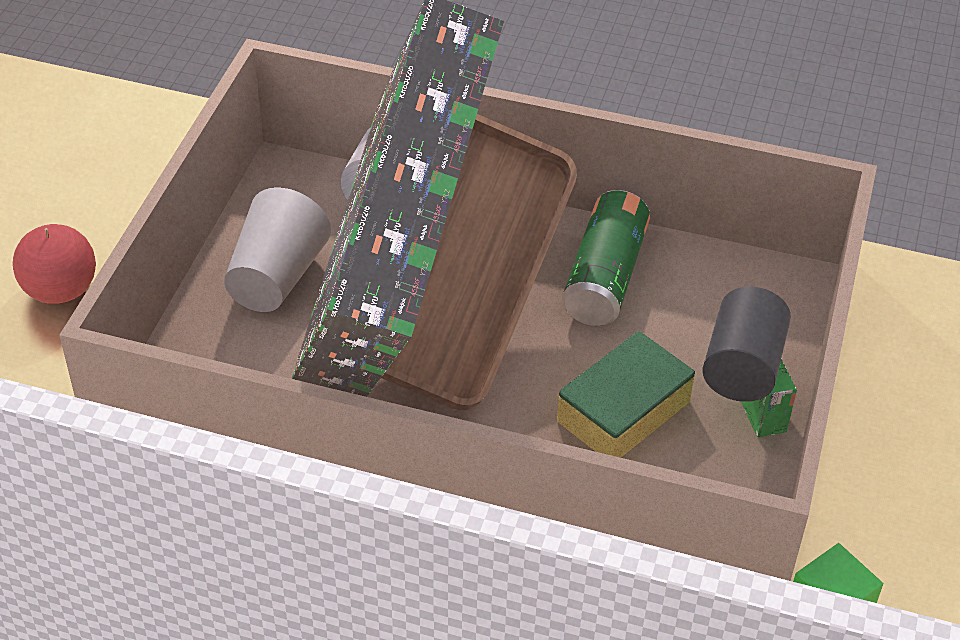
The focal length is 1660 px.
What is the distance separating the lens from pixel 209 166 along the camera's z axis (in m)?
1.533

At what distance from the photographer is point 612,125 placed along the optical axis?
1519 millimetres

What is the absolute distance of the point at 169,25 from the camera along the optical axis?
3054 millimetres

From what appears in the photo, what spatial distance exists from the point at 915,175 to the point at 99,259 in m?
1.678

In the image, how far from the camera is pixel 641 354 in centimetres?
142.5

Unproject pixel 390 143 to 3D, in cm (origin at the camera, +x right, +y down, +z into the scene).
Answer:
(-6.5, -12.9, 121.7)

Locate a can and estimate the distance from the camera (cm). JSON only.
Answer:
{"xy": [606, 258], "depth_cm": 148.6}

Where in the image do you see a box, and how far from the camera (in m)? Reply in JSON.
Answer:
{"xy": [399, 200], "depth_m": 1.206}

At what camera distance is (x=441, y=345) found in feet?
4.717

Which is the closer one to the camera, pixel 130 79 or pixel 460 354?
pixel 460 354

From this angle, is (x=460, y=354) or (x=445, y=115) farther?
(x=460, y=354)

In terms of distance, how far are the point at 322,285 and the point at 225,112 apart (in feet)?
0.880

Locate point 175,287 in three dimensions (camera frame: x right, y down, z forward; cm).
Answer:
(-27.8, -3.0, 151.7)

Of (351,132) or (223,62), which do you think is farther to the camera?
(223,62)

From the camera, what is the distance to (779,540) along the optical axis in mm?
1249

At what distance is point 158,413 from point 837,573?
1.827ft

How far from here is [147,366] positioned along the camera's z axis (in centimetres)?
132.1

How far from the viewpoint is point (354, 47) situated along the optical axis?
3.020m

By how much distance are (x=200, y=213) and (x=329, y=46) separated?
1.535 meters
